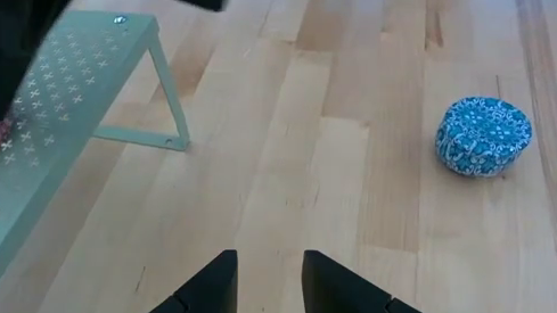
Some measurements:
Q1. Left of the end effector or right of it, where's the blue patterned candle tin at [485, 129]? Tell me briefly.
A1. Right, I think.

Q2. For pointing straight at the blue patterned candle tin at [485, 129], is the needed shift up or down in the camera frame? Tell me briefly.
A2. Up, in the image.

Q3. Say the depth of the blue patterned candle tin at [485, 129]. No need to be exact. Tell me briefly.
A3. Roughly 0.29 meters from the viewpoint.

